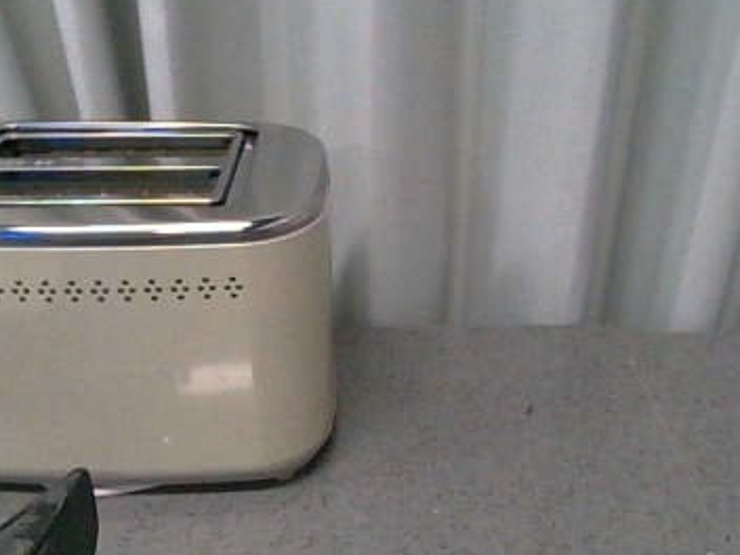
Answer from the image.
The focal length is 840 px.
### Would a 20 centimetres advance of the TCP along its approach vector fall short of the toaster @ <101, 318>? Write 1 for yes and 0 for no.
1

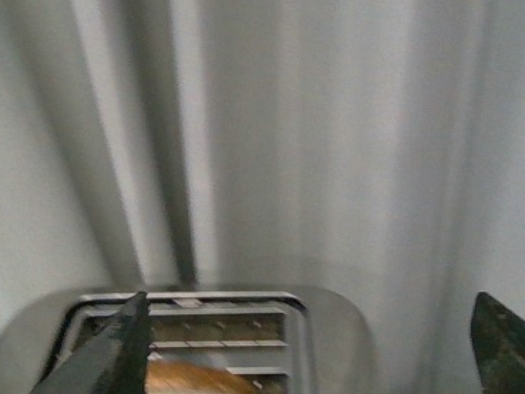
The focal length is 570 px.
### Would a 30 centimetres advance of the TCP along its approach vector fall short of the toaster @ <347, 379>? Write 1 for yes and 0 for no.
0

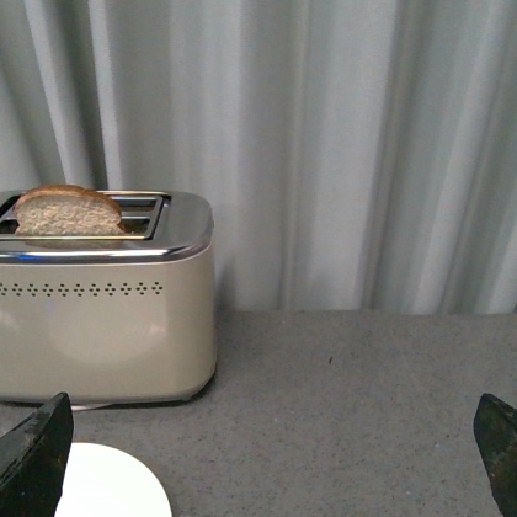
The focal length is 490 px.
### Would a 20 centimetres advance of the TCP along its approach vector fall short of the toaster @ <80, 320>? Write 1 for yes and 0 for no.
1

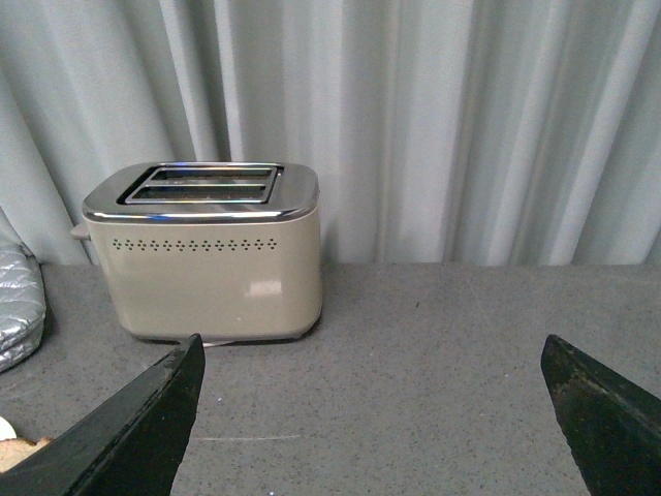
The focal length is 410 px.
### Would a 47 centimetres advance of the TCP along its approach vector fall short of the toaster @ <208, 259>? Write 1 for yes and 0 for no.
0

